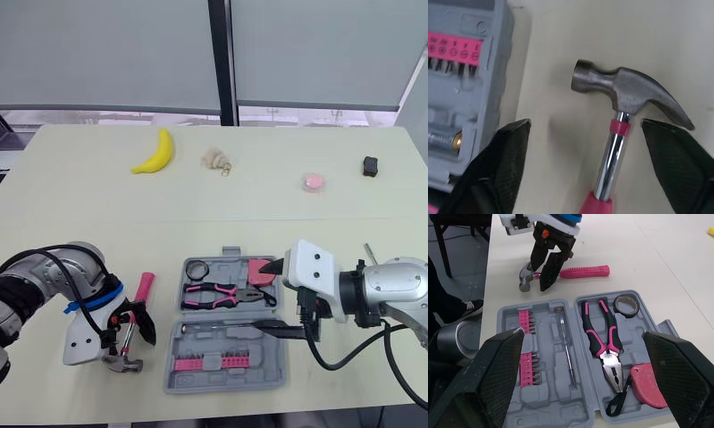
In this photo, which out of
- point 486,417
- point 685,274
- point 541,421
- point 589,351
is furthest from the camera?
point 685,274

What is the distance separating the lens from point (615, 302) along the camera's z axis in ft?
0.986

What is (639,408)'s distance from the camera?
21.9cm

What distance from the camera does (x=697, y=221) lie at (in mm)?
477

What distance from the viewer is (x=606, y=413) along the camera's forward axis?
214 millimetres

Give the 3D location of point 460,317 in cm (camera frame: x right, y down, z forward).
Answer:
(-70.8, -3.2, 111.2)

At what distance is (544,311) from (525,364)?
9.8 cm

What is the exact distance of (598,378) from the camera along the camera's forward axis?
0.771 ft

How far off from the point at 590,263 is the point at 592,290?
3.07 inches

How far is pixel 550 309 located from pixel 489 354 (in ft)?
0.767

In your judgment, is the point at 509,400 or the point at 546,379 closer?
the point at 509,400

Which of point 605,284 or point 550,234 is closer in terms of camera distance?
point 550,234

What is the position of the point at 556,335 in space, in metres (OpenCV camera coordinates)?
(-0.023, 0.020, 0.273)

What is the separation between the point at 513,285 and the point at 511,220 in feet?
0.421

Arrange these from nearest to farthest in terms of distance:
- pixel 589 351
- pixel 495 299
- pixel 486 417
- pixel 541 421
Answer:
1. pixel 486 417
2. pixel 541 421
3. pixel 589 351
4. pixel 495 299

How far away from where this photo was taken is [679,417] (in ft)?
0.231

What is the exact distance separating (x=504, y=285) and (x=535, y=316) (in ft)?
0.344

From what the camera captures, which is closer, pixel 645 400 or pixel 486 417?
pixel 486 417

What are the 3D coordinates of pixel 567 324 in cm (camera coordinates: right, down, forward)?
(-0.5, 0.3, 27.9)

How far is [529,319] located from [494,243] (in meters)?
0.254

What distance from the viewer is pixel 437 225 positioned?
1085 millimetres

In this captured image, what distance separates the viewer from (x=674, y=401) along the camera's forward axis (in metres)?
0.073

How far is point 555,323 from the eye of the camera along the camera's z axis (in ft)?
0.931
